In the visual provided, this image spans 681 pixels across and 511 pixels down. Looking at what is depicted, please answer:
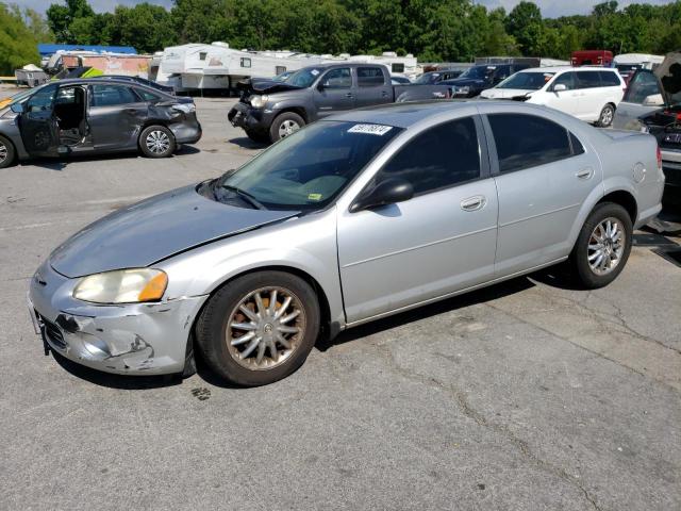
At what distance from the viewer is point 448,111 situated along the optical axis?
14.0ft

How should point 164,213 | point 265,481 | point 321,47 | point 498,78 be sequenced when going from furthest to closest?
point 321,47
point 498,78
point 164,213
point 265,481

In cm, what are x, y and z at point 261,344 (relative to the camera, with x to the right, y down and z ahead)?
(-45, 51, 350)

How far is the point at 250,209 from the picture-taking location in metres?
3.81

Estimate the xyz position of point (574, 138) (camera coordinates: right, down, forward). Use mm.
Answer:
(1811, -903, 4746)

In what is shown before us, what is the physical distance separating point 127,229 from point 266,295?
1.03m

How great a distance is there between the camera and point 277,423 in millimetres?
3205

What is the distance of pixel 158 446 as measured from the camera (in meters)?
3.01

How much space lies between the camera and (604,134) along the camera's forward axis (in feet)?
16.6

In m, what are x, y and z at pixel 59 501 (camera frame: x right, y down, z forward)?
(-1.20, 1.05, 2.62)

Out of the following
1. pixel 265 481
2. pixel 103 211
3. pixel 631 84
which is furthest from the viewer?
pixel 631 84

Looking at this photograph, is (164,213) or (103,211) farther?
(103,211)

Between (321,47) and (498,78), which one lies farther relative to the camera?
(321,47)

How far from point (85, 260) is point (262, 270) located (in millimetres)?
1043

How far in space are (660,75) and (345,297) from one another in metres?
7.65

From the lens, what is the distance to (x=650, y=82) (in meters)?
9.76

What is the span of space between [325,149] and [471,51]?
71.9 m

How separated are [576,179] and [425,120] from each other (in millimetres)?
1355

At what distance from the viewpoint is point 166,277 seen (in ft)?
10.6

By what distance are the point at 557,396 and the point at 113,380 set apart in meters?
2.57

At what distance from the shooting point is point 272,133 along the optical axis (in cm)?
1332

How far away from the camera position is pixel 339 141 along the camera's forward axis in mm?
4281

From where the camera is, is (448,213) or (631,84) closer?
(448,213)
